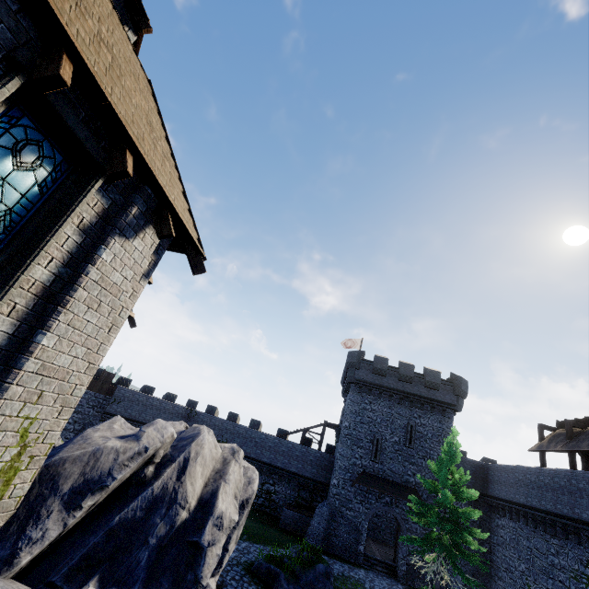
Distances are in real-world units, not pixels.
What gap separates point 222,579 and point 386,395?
20542 mm

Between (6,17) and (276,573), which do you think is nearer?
(6,17)

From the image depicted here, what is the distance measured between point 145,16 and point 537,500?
32.9 m

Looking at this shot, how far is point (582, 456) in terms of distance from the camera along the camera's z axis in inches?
864

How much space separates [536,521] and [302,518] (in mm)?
17748

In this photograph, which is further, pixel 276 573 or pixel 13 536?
pixel 276 573

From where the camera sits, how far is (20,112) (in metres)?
3.62

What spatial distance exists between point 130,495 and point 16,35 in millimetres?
7222

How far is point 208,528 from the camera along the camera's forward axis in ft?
19.0

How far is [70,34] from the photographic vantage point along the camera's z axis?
3.32 m

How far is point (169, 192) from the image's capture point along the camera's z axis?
581cm

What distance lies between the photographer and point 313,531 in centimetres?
2442

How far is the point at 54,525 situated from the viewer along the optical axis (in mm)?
4590

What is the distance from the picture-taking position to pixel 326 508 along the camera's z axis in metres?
25.4

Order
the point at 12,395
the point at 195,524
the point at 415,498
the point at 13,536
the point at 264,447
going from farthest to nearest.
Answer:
the point at 264,447 > the point at 415,498 > the point at 195,524 > the point at 13,536 > the point at 12,395

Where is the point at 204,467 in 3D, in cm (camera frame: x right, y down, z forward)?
(-211, 405, 691)

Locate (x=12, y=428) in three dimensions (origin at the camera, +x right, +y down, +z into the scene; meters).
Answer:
(-3.78, 1.79, 3.95)

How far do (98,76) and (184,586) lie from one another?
8119 millimetres

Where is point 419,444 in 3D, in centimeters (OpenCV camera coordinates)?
(1154, 1384, 2725)

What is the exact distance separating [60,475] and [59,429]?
862mm

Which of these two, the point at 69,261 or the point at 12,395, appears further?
the point at 69,261

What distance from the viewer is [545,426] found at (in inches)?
907

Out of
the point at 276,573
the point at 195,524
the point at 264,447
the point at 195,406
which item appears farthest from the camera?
the point at 195,406
